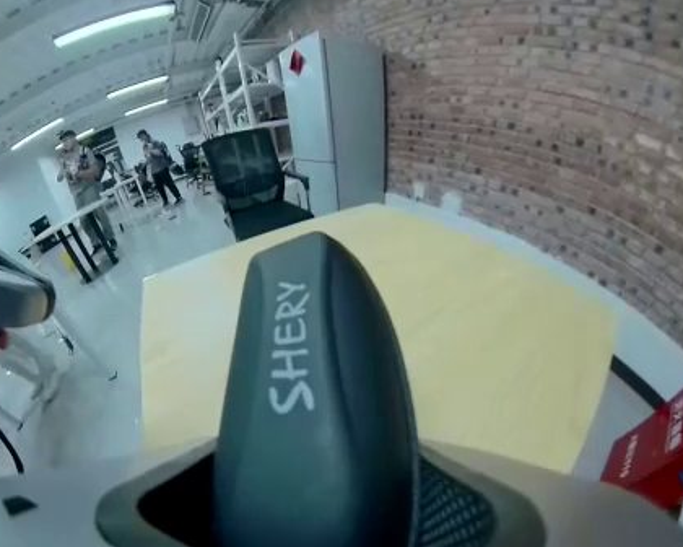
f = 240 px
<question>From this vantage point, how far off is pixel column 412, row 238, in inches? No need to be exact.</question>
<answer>~18 in</answer>
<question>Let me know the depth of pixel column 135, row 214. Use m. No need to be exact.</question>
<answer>~4.10 m</answer>
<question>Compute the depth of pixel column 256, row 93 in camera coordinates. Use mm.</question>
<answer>~2482 mm</answer>
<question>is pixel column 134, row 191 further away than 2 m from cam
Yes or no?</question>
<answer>yes</answer>
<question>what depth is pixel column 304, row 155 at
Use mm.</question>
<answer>~1812 mm</answer>
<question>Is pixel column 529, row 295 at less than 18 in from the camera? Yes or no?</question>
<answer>yes</answer>
